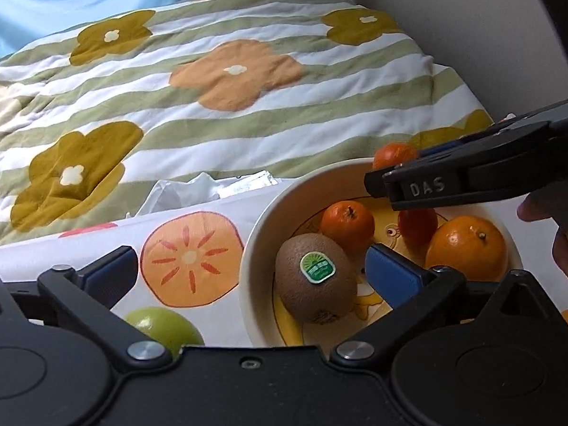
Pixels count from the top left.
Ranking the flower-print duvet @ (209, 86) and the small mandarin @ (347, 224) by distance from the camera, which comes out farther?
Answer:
the flower-print duvet
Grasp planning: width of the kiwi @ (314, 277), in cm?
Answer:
4.9 cm
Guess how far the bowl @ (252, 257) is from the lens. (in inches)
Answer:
8.8 in
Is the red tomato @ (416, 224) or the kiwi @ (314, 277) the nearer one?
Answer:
the kiwi
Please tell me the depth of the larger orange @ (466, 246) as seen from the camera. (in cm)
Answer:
19.1 cm
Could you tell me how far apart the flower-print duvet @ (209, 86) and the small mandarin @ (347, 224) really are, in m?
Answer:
0.566 m
